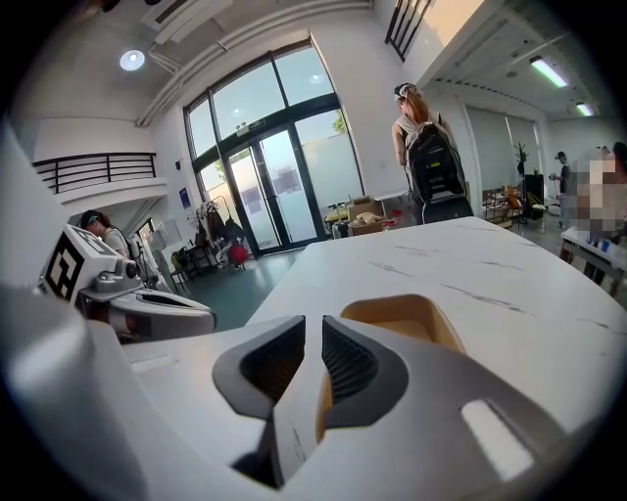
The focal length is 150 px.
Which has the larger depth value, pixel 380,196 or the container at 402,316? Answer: Pixel 380,196.
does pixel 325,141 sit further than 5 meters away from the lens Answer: No.
